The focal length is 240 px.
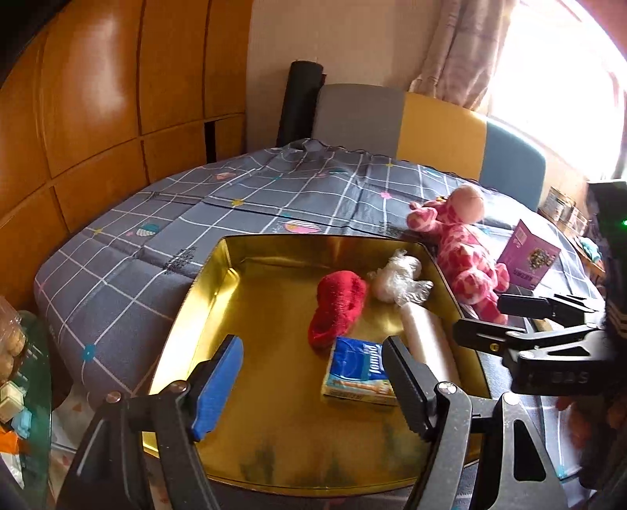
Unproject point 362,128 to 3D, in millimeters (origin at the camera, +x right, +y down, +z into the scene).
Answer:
(210, -604, 853)

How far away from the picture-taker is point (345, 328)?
22.6 cm

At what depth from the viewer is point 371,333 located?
256mm

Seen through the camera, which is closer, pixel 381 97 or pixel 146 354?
pixel 146 354

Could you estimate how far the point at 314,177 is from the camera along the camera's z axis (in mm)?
620

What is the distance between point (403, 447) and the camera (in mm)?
159

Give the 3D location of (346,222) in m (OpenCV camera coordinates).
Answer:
(0.065, -0.095, 0.439)

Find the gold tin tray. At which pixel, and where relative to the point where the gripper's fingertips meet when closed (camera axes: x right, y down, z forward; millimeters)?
[204,283], offset (-122, -24, 126)

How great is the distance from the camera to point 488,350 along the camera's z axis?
10.6 cm

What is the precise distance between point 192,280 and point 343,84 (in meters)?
1.032

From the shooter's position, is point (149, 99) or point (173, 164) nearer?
point (149, 99)

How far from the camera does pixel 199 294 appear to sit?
0.245m

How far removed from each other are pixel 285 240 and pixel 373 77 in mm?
1127

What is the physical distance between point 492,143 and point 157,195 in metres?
1.240

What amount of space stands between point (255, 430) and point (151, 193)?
67.1 centimetres

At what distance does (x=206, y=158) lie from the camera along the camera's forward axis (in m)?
0.997

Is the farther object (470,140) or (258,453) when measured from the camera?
(470,140)

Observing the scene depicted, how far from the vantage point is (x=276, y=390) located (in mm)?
203
